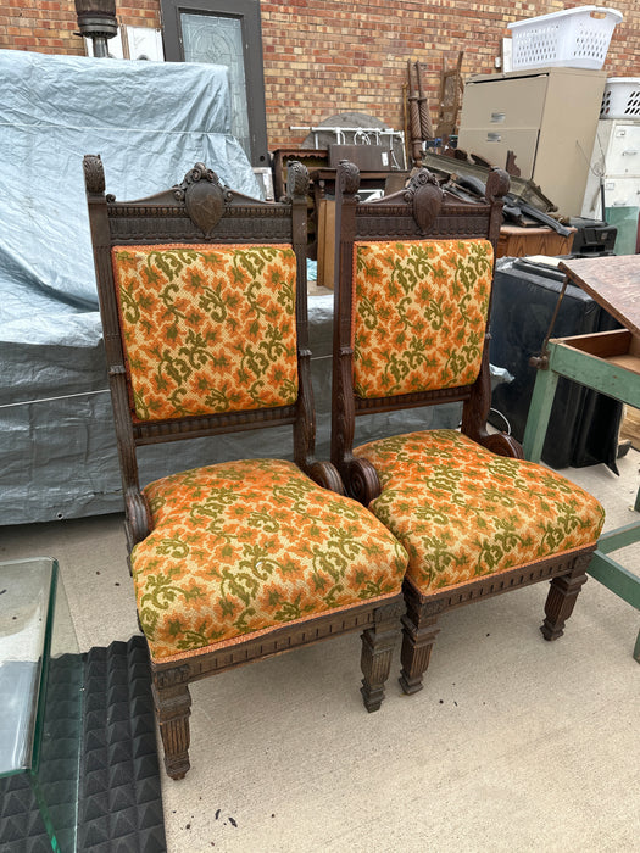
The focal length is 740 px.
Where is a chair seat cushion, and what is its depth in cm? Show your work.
Position in the image: (252, 555)
Edges: (133, 569), (394, 537)
Span in pixels = √((394 − 133)² + (569 − 537)²) = 263 px
True span ≈ 47.4 cm
Depth = focal length × true span ÷ span in pixels = 740 × 47.4 ÷ 263 = 133.4 cm
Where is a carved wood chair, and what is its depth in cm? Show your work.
Position in the image: (226, 380)
Edges: (187, 176), (270, 653)
Span in pixels = √((270 − 187)² + (653 − 176)²) = 484 px
True span ≈ 95.2 cm
Depth = focal length × true span ÷ span in pixels = 740 × 95.2 ÷ 484 = 145.6 cm
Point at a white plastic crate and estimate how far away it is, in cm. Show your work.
Position in the image: (565, 38)
Edges: (512, 49), (621, 20)
Span in pixels = √((621 − 512)² + (49 − 20)²) = 113 px
True span ≈ 59.4 cm
Depth = focal length × true span ÷ span in pixels = 740 × 59.4 ÷ 113 = 389.0 cm
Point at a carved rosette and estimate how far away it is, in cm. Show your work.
Position in the image: (202, 198)
Edges: (195, 165), (210, 233)
Span in pixels = √((210 − 195)² + (233 − 165)²) = 70 px
True span ≈ 13.9 cm
Depth = focal length × true span ÷ span in pixels = 740 × 13.9 ÷ 70 = 146.9 cm
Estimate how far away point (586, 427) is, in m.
2.394
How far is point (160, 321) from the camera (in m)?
1.465
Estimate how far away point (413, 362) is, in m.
1.687
